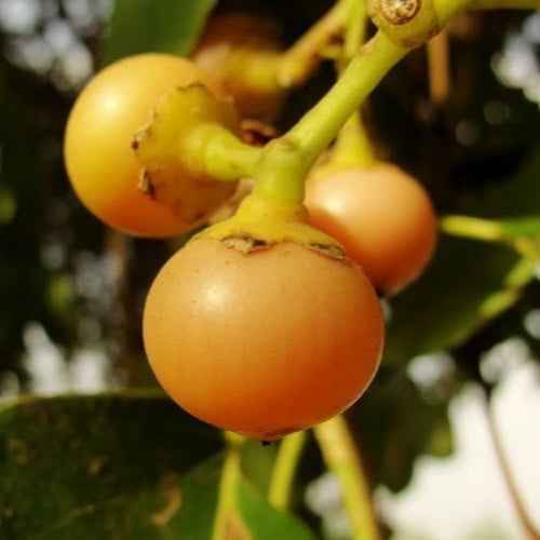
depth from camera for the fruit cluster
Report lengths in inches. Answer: ~3.8in.
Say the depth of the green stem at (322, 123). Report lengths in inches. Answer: ~4.0in.
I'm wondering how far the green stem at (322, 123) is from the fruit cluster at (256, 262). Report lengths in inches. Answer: ~0.5in.
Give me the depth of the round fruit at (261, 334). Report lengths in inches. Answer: ~3.8in.
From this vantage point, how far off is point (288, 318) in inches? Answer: ~3.8in.
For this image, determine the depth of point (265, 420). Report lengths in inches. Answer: ~3.9in.
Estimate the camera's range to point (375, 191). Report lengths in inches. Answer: ~4.8in.
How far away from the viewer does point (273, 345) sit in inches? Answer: ~3.8in.
